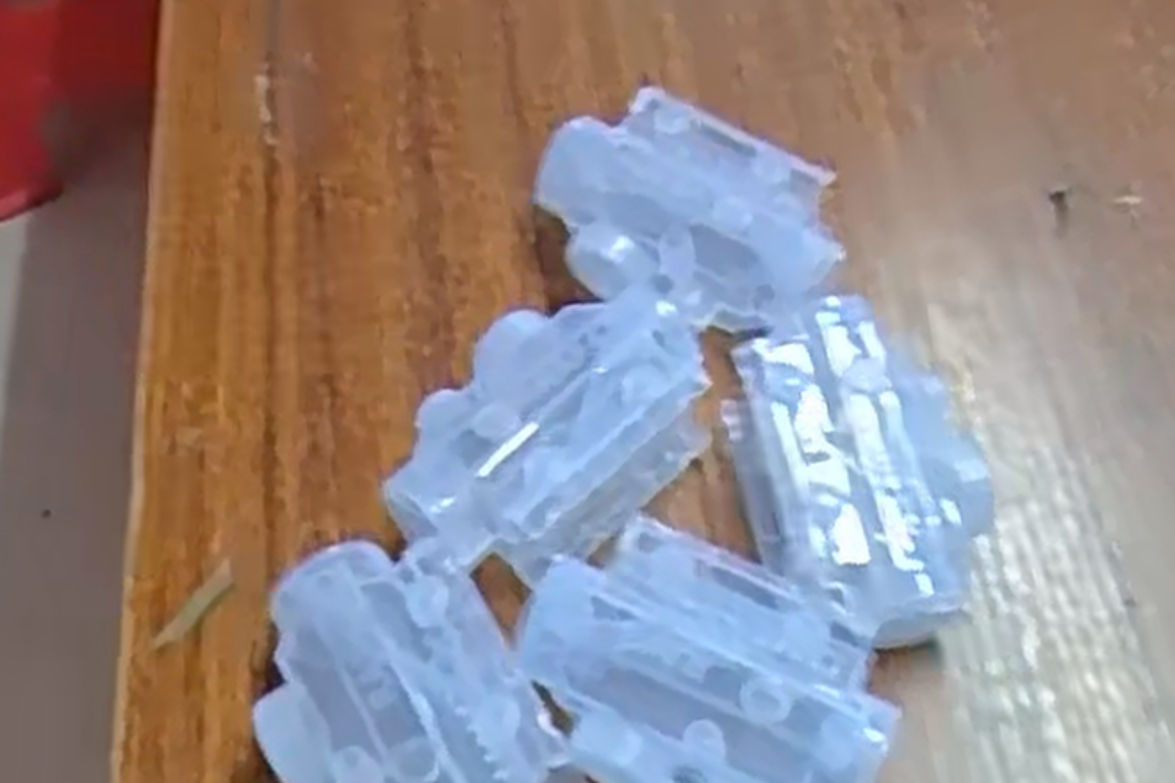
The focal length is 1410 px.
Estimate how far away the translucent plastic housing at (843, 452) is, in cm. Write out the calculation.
Edge pixels: (861, 298), (861, 633)
Actual span ~ 6.8 cm
Span in the image = 633 - 298 = 335 px
Depth = focal length * actual span / span in the image = 1410 * 6.8 / 335 = 28.6 cm
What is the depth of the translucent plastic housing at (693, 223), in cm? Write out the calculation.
Edge pixels: (544, 149), (827, 289)
Actual span ~ 7.1 cm
Span in the image = sqrt((827 - 544)**2 + (289 - 149)**2) = 316 px
Depth = focal length * actual span / span in the image = 1410 * 7.1 / 316 = 31.7 cm
